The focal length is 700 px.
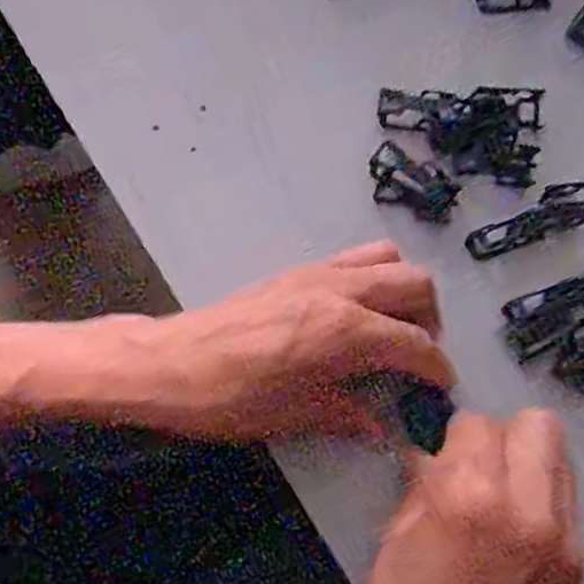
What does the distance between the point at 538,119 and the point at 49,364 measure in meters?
0.27

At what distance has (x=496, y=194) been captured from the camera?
14.00 inches

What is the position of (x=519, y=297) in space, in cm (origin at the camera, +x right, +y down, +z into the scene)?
(10.8, 0.3, 33.6)

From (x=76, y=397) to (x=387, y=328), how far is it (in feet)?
0.42

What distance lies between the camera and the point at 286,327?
270 mm

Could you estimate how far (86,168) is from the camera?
2.230 feet

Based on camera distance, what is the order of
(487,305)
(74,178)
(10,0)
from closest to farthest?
(487,305) < (74,178) < (10,0)

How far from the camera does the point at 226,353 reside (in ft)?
0.89

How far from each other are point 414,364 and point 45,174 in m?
0.51

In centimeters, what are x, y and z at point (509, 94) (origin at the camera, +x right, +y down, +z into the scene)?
(11.1, -10.1, 36.2)

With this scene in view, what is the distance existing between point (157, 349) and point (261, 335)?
1.69 inches

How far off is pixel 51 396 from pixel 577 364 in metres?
0.23

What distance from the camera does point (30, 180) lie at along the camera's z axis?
26.17 inches

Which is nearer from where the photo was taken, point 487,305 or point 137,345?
point 137,345

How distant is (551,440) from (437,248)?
0.379ft

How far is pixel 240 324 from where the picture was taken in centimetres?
27.7

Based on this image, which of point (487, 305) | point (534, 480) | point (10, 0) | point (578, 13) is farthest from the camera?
point (10, 0)

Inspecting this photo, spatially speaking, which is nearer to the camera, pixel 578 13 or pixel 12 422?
pixel 12 422

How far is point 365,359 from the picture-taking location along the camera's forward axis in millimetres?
273

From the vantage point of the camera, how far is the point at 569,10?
0.39 m

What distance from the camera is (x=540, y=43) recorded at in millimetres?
386

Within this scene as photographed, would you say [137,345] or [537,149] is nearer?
[137,345]

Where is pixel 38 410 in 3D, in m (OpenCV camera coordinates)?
(-0.102, 0.048, 0.276)
